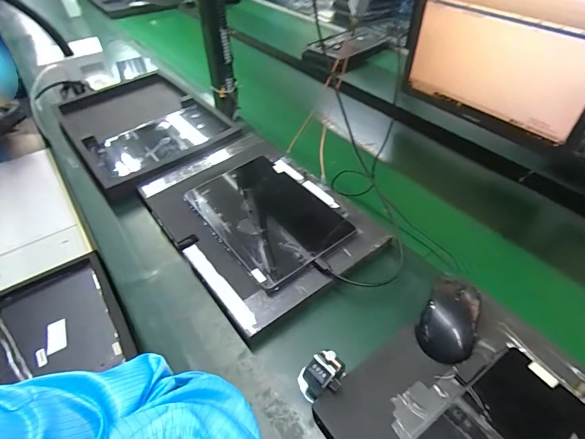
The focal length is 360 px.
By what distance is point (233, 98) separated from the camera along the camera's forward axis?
0.800 m

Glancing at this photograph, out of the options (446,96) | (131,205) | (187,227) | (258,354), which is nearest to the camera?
(258,354)

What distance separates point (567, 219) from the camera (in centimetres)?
65.7

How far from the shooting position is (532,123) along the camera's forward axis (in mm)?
647

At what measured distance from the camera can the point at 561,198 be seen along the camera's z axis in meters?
0.657

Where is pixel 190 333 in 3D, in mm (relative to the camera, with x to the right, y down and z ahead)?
(-132, 146, 466)

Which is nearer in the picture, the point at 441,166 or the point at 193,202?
the point at 193,202

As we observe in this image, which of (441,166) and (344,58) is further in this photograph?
(344,58)

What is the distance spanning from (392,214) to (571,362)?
28.4cm

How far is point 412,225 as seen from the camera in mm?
575

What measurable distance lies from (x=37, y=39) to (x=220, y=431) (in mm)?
1984

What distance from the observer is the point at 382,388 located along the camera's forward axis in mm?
388

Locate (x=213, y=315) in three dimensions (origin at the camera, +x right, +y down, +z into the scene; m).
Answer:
(-0.106, 0.128, 0.486)

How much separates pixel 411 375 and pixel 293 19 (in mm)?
1396

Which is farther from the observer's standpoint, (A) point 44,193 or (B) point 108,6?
(B) point 108,6

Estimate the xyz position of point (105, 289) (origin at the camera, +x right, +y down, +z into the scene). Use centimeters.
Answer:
(-32.1, 12.0, 62.2)

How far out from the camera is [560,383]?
37.1cm

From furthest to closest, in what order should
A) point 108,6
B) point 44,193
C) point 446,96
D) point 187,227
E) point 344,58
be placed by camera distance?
point 108,6 → point 344,58 → point 44,193 → point 446,96 → point 187,227

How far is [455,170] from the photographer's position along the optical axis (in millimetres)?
777

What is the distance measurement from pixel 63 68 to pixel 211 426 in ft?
3.159

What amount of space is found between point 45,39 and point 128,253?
1.581 meters

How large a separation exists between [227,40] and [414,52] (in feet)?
1.282

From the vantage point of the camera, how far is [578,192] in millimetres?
635
